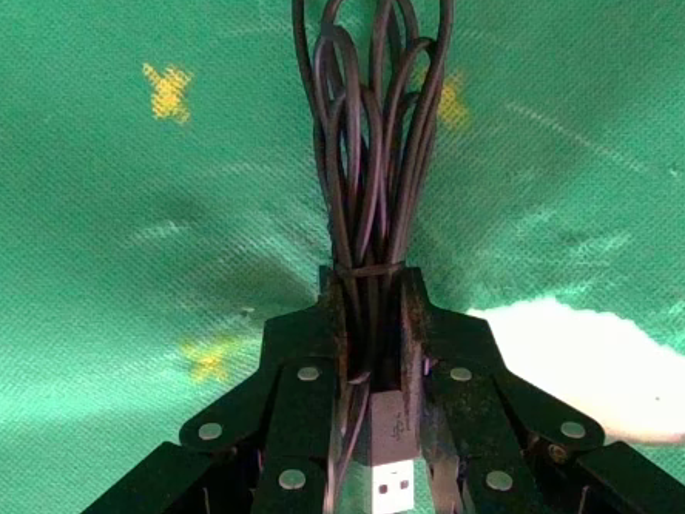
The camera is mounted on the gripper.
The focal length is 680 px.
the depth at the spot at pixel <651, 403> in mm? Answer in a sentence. I'd estimate 175 mm.
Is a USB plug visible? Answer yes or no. Yes.
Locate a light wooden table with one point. There isn't a light wooden table in this view.
